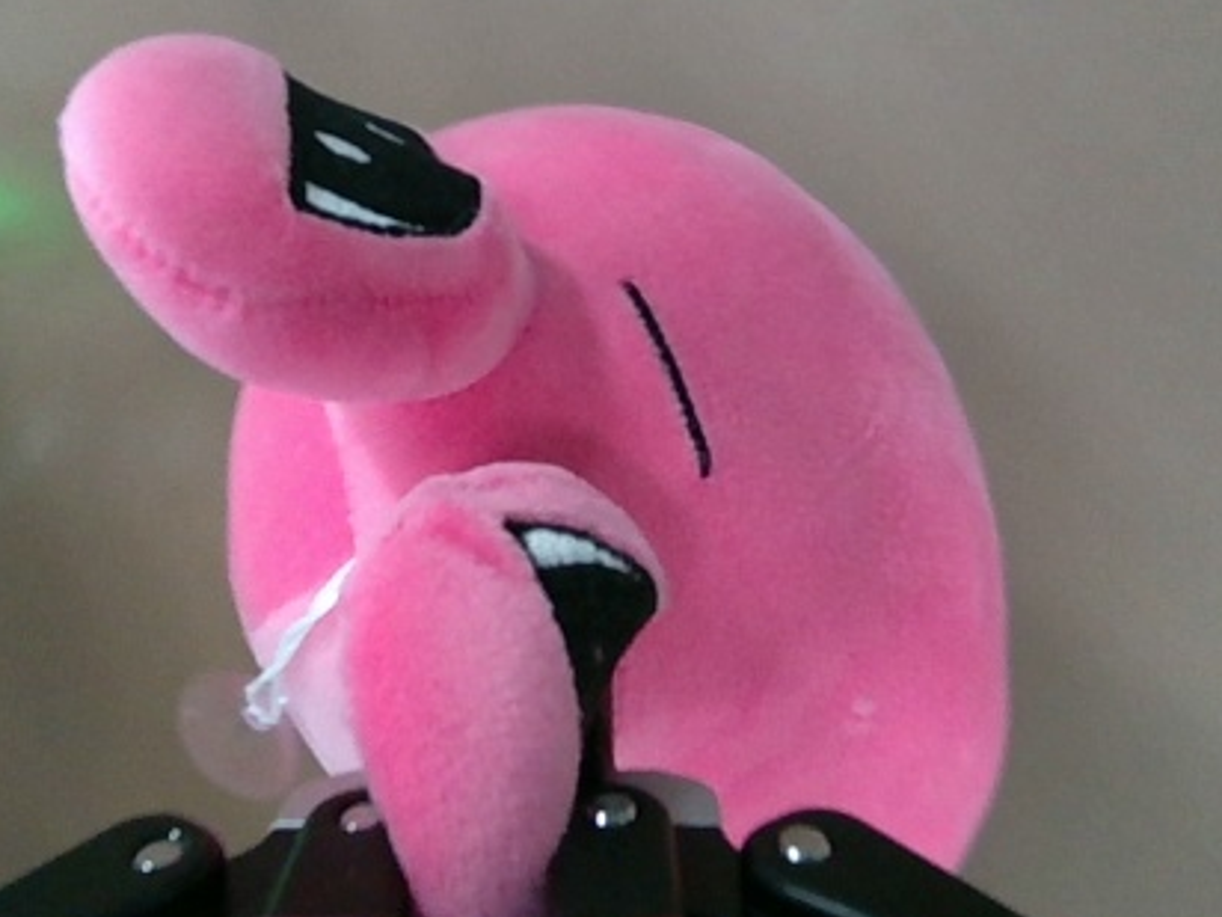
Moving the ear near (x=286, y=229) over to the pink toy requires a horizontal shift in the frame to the right.
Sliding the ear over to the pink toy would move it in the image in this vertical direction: down.
